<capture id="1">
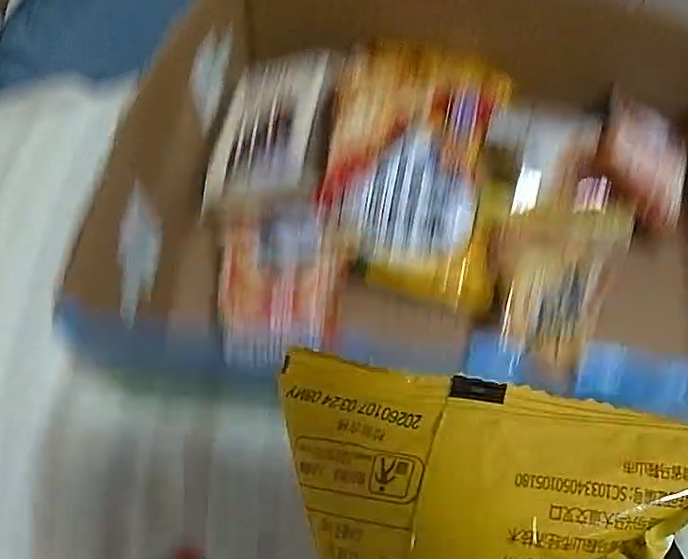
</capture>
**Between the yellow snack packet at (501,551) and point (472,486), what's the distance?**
About 0.011 m

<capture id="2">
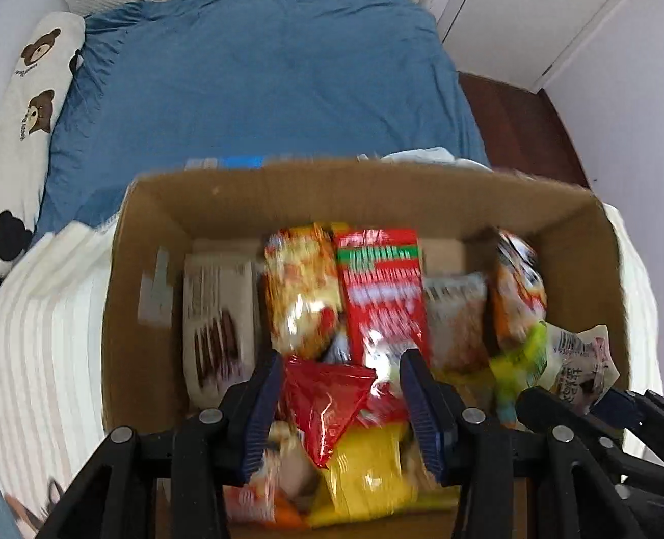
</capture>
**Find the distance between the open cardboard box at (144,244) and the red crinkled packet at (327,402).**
About 0.145 m

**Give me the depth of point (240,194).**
About 0.185 m

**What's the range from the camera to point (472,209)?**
About 0.213 m

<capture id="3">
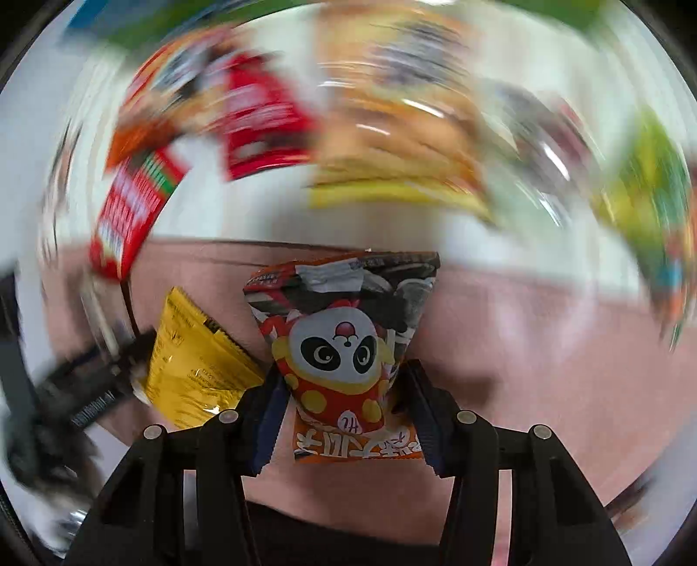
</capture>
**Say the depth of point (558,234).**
About 0.090 m

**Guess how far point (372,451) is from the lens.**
About 0.113 m

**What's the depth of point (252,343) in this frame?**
About 0.138 m

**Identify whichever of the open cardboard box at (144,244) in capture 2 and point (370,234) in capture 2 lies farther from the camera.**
Point (370,234) in capture 2

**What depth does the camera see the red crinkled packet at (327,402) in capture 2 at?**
About 0.162 m

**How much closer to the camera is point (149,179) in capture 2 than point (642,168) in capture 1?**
0.156 m

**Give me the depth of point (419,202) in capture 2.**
About 0.204 m

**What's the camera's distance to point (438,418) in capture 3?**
About 0.076 m

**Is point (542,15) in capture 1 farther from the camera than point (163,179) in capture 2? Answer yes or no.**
Yes

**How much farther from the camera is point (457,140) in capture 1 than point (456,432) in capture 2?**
0.272 m

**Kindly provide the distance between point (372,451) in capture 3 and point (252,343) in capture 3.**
About 0.084 m

